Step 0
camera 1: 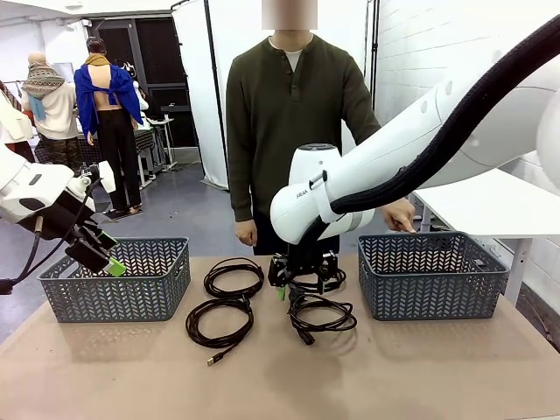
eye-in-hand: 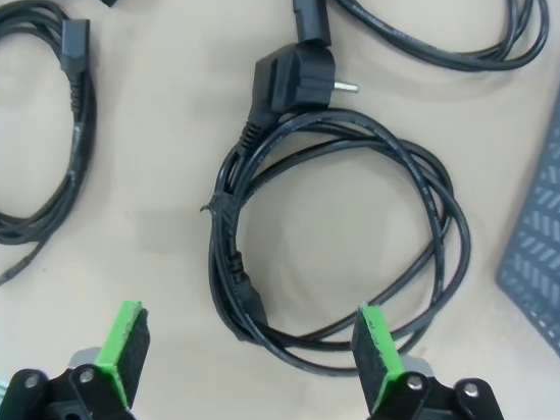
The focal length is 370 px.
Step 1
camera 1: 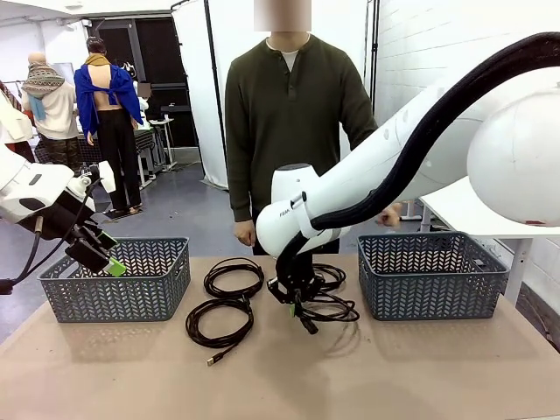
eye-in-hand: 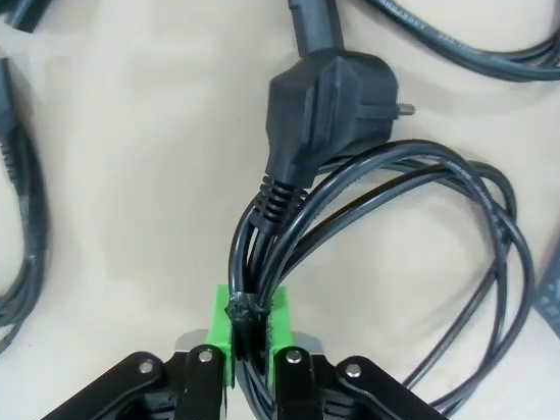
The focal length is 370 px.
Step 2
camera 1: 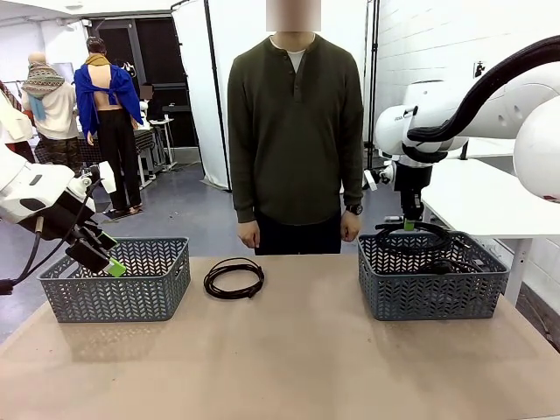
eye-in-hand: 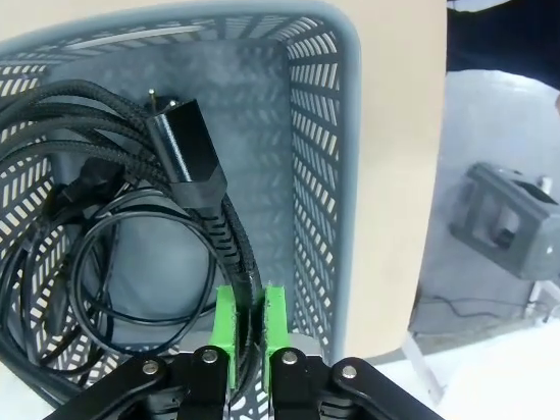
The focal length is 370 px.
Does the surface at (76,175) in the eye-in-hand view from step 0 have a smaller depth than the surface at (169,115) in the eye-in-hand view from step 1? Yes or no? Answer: No.
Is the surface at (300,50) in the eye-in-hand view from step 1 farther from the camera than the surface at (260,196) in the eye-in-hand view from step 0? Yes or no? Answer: No.
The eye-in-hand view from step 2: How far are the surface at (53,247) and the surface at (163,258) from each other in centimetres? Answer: 10.0 centimeters.
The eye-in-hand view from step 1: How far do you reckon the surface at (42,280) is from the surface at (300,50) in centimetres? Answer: 16.6 centimeters.
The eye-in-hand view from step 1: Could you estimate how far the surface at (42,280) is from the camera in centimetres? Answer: 16.3 centimeters.
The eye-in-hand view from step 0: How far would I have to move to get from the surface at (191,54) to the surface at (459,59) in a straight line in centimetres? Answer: 15.6 centimeters.
